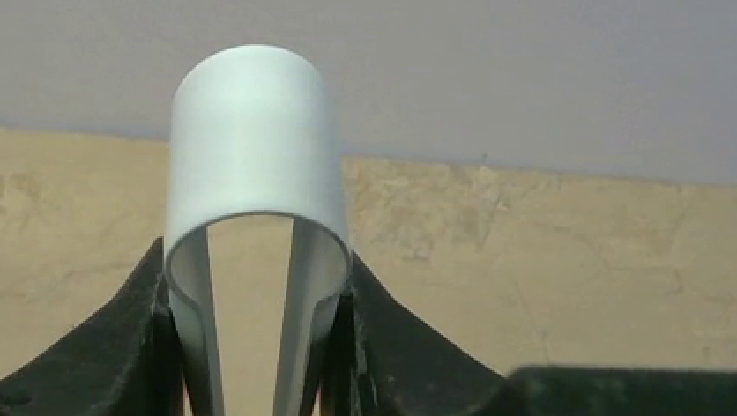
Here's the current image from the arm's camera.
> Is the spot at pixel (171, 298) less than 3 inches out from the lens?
No.
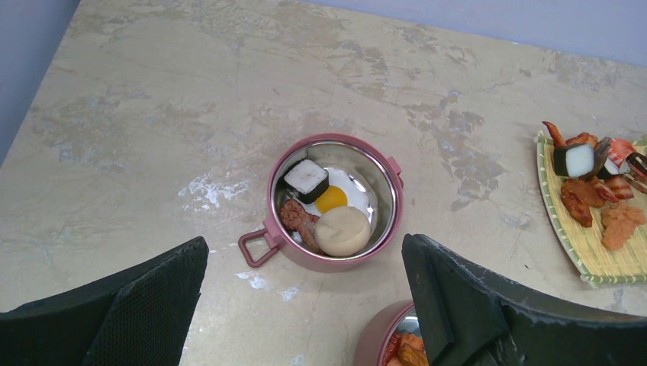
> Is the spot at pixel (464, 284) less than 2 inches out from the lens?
No.
